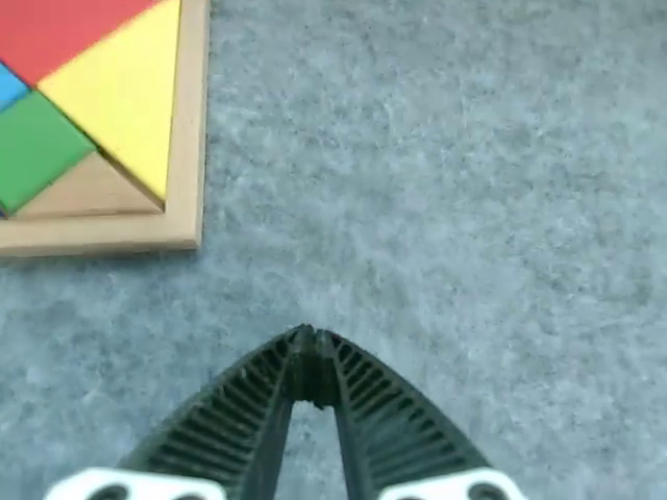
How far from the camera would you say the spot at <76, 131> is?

Approx. 162 millimetres

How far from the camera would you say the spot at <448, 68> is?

Approx. 198 millimetres

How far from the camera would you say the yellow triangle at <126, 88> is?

Approx. 170 millimetres

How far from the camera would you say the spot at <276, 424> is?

Approx. 98 millimetres

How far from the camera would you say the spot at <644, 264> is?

Approx. 175 millimetres

